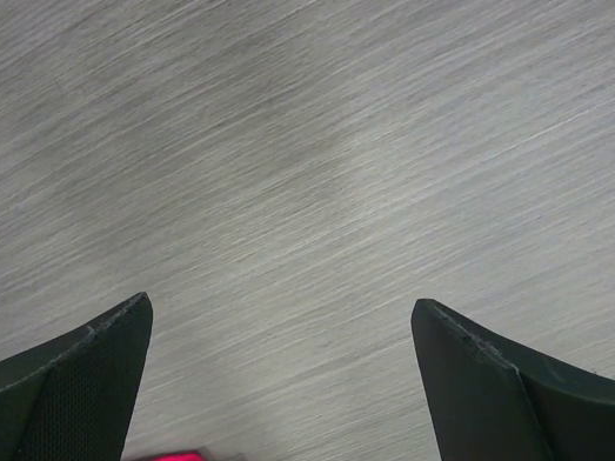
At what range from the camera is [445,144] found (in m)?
0.30

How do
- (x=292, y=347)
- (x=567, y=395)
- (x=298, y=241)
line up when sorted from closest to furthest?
(x=567, y=395) → (x=298, y=241) → (x=292, y=347)

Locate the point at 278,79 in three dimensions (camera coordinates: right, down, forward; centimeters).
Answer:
(-1.8, -9.4, 28.9)

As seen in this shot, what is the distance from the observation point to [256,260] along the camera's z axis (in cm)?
32.6

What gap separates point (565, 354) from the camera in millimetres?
351

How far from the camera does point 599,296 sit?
0.34 m

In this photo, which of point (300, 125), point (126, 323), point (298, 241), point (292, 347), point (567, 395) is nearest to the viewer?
point (567, 395)

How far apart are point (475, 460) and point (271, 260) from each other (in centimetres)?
23.6

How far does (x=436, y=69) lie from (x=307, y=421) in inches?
10.93

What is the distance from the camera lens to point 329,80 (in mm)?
290

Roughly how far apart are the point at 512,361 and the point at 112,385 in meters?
0.09

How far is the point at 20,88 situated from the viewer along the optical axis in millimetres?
289

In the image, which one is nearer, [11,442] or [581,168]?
[11,442]

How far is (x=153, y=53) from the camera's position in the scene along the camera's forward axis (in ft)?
0.93

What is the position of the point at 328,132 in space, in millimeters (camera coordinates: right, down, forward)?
(13, -63, 299)

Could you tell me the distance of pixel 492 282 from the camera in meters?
0.33

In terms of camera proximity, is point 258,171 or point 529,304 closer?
point 258,171

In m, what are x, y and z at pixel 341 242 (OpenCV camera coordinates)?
(0.024, 0.009, 0.322)

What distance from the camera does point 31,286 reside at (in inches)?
12.99

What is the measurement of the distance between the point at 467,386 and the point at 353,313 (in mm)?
236

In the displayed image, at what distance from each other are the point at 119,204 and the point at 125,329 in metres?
0.21

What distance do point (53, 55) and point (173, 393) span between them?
25.5 cm

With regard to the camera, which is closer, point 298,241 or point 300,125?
point 300,125
